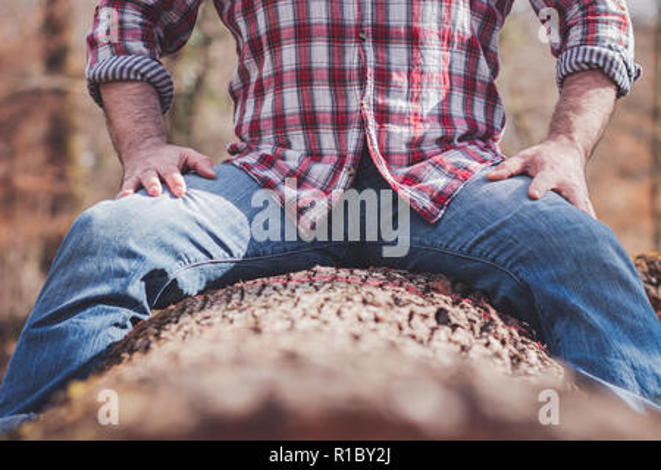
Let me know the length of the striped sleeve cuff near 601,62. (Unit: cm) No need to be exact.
13 centimeters
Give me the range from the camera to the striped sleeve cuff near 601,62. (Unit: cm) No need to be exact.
117 centimeters
